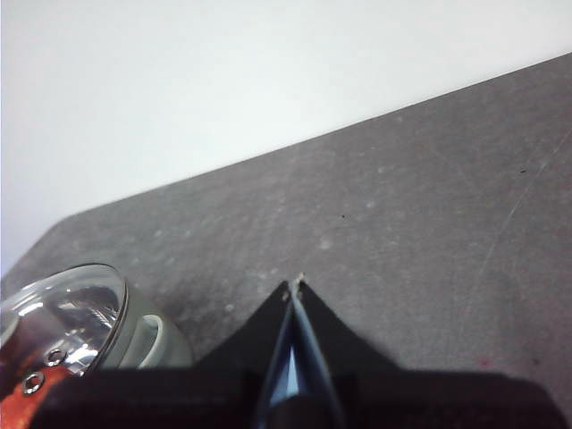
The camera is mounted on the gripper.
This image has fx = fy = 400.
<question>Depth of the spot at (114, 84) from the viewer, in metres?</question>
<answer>Approx. 0.800 metres.</answer>
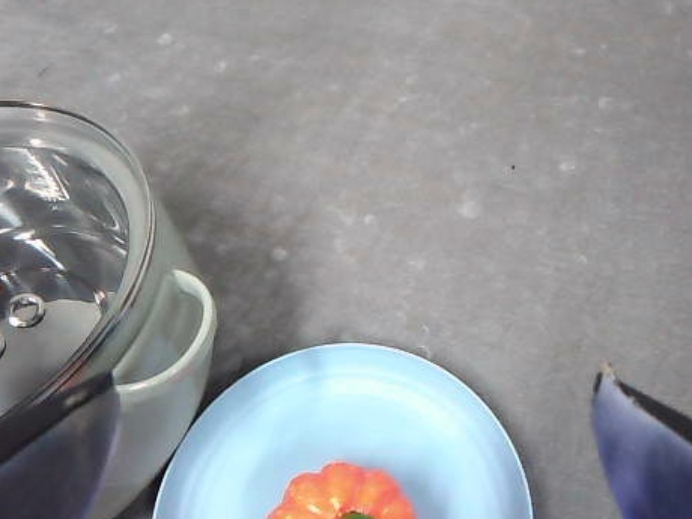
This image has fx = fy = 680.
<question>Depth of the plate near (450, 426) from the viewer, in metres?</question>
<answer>Approx. 0.395 metres.</answer>
